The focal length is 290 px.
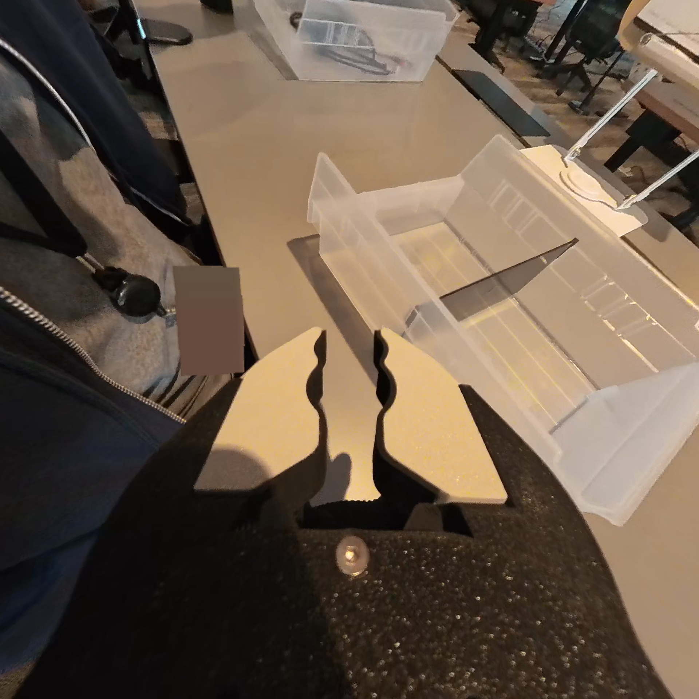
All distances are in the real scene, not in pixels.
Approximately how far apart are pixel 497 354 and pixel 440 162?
0.336m

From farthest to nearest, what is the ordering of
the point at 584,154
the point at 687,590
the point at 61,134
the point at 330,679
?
the point at 584,154, the point at 687,590, the point at 61,134, the point at 330,679

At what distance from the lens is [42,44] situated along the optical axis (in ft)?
0.573

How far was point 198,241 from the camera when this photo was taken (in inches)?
12.55

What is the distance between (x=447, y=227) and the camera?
383 mm

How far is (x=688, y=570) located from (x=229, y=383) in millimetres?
382

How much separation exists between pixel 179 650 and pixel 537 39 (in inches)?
246.87

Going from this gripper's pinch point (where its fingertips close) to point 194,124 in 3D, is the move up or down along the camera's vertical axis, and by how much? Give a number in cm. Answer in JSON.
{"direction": "up", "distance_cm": 27.3}

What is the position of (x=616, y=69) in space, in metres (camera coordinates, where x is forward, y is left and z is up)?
(3.790, -3.451, 3.620)

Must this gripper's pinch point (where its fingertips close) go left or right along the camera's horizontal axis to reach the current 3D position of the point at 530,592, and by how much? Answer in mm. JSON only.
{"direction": "right", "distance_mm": 28}

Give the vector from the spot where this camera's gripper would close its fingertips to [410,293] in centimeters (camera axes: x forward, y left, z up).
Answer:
(5.3, -4.0, 2.9)

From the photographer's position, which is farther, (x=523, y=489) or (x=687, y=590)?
(x=687, y=590)

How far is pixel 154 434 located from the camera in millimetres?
190

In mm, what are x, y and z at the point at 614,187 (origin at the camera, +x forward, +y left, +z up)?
(555, -502, 307)

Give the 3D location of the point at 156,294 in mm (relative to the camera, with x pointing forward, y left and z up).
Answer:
(196, 129, 37)

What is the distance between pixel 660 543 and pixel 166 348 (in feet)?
1.392

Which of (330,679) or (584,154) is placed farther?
(584,154)

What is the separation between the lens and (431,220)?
370mm

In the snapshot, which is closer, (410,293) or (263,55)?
(410,293)

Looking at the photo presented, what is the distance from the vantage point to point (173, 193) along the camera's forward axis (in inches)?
12.29

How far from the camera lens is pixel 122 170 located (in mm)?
247

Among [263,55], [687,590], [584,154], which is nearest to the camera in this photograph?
[687,590]

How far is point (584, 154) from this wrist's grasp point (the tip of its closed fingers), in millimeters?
767

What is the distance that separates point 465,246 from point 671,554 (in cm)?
34.7

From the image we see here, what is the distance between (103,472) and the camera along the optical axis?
15.9 centimetres

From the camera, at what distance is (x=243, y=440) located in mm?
74

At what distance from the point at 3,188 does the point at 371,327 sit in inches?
9.17
